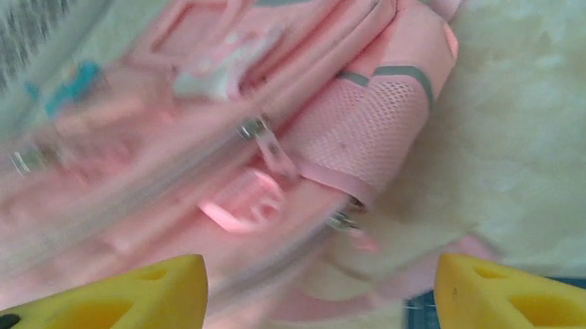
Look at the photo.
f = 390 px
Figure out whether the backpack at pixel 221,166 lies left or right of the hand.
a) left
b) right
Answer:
a
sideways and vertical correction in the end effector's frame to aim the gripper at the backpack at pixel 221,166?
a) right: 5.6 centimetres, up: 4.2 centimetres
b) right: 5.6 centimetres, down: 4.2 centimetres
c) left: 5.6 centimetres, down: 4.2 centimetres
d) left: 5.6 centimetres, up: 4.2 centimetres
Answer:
c
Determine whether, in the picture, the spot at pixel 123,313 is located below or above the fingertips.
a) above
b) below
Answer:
b
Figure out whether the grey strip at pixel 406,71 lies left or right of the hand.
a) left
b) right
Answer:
b
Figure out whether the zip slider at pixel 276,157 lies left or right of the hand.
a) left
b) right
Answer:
a
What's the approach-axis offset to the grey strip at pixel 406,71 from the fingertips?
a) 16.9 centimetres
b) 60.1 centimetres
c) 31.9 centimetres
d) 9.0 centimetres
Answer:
a
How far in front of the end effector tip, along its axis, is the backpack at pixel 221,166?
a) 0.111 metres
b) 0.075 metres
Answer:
a
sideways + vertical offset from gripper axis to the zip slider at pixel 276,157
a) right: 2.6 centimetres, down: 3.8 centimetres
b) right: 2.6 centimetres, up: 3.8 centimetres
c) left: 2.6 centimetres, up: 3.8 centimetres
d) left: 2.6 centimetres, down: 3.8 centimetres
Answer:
d
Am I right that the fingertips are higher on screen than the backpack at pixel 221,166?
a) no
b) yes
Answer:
a
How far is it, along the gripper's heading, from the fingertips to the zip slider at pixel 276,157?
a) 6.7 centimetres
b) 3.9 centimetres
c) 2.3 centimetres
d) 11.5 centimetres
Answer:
d
